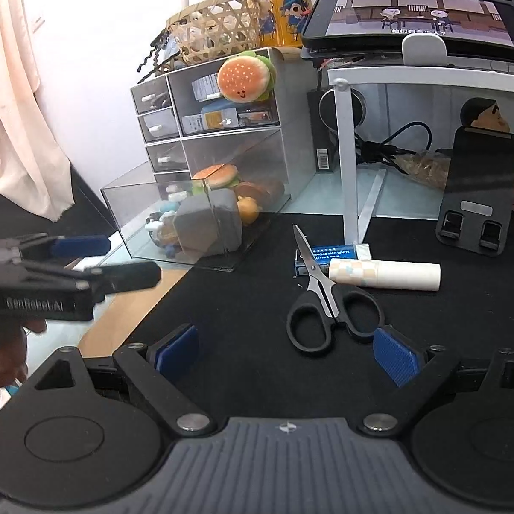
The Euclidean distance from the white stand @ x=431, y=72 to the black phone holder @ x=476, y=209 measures 13 cm.
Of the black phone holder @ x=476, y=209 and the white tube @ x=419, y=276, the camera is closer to the white tube.
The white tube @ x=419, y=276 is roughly 2 cm across.
